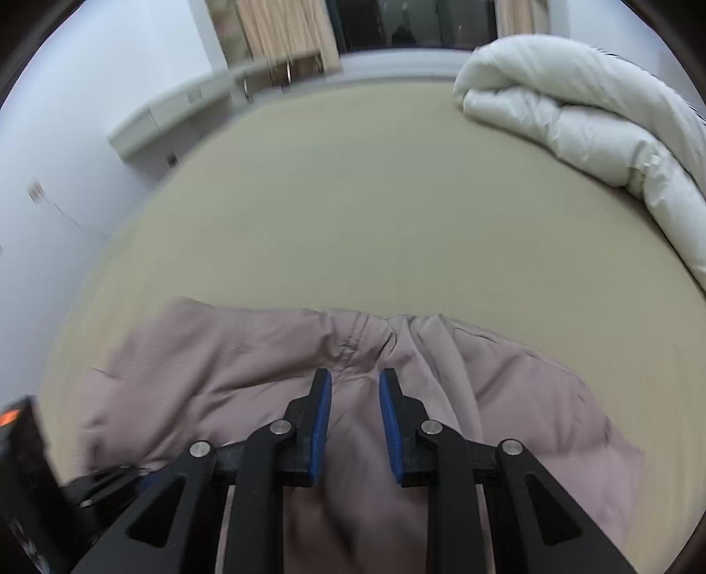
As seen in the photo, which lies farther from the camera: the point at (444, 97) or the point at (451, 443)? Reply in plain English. Probably the point at (444, 97).
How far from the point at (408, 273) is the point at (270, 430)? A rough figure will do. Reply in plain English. About 195mm apart.
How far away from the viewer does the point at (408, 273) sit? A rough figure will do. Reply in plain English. Approximately 243mm.
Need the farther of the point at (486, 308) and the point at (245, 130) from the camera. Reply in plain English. It's the point at (245, 130).
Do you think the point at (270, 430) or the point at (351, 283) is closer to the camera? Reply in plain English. The point at (270, 430) is closer to the camera.
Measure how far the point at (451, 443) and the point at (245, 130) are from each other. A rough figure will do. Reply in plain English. Somewhere around 964mm.
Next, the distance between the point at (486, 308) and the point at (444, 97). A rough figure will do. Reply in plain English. It comes to 796mm.
